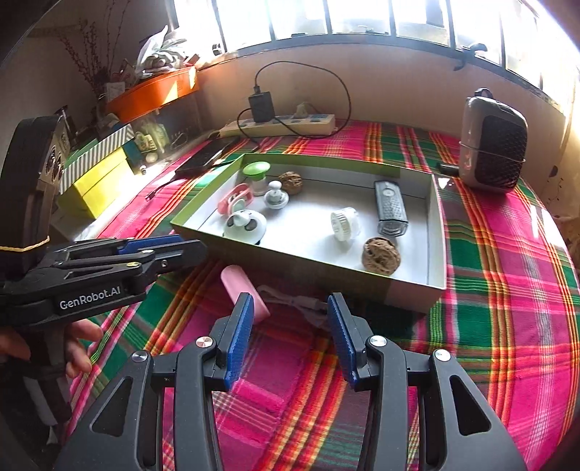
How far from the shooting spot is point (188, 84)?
1.368ft

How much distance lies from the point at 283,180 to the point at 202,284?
0.14 m

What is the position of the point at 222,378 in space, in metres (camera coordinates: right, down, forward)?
(-0.023, 0.046, 0.064)

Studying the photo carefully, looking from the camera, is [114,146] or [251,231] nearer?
[251,231]

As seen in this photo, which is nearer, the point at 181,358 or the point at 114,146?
the point at 181,358

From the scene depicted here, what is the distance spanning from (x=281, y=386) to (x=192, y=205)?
0.634 ft

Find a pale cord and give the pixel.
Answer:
(301,303)

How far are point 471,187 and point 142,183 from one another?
59.6 centimetres

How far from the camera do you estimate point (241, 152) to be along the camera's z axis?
386mm

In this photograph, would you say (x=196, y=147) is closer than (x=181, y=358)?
No

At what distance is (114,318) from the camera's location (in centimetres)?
17.1

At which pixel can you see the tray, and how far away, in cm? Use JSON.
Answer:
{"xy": [440, 232], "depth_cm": 14.5}

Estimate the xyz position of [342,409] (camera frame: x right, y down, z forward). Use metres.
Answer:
(0.033, 0.101, 0.106)

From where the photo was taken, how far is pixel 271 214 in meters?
0.24

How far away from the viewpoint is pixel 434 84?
0.31 metres

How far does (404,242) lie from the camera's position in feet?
0.60

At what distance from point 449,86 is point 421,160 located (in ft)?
0.80

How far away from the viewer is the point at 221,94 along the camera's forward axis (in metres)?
0.50

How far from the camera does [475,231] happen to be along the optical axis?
0.585ft
